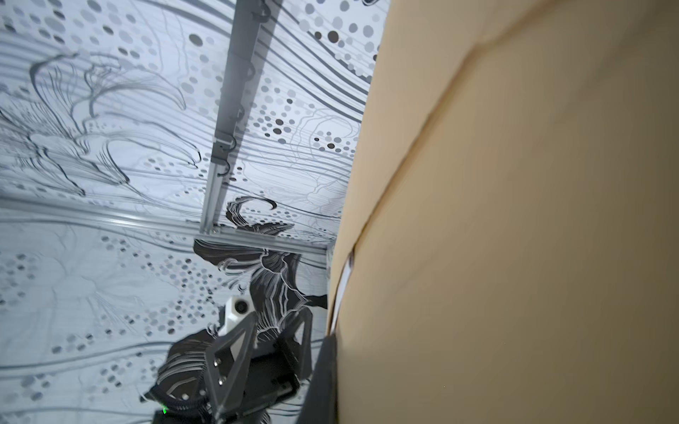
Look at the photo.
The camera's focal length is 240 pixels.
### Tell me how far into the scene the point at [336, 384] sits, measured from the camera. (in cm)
6.8

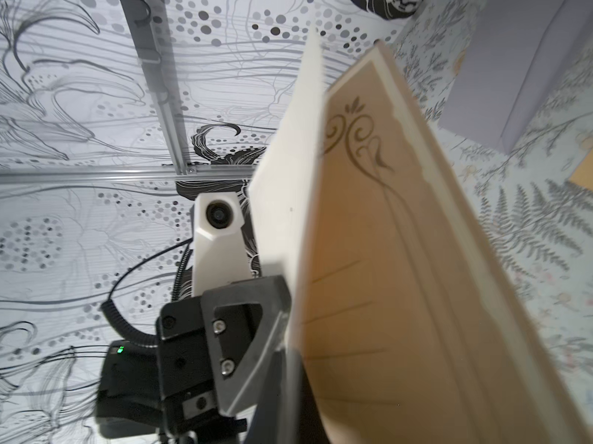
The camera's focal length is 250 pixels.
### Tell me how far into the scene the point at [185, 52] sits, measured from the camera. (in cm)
43.0

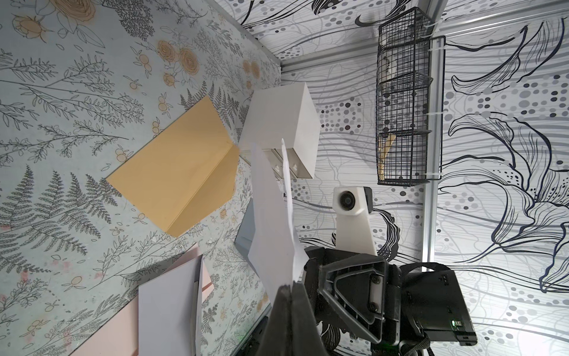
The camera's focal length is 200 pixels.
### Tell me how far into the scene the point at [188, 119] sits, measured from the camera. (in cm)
35.1

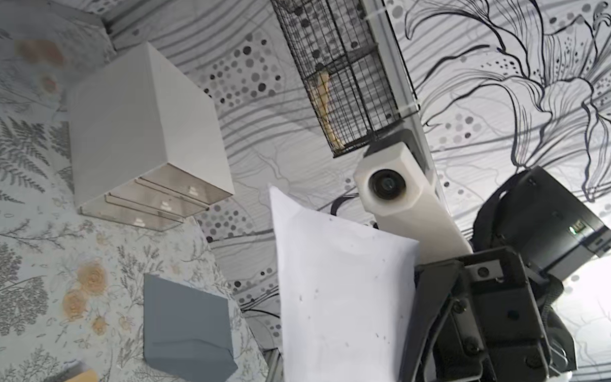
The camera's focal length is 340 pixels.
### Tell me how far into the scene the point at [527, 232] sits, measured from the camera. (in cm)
24.4

